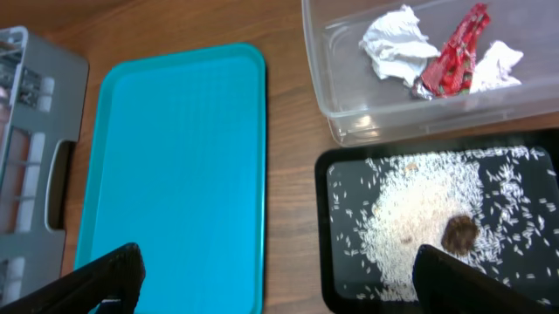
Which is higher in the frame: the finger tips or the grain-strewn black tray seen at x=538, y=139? the grain-strewn black tray seen at x=538, y=139
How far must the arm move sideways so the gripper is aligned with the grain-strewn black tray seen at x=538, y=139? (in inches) 11.4 right
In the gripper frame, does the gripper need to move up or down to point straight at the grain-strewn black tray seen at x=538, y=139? down
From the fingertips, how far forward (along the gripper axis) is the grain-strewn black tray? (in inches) 8.7
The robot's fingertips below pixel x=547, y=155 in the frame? yes
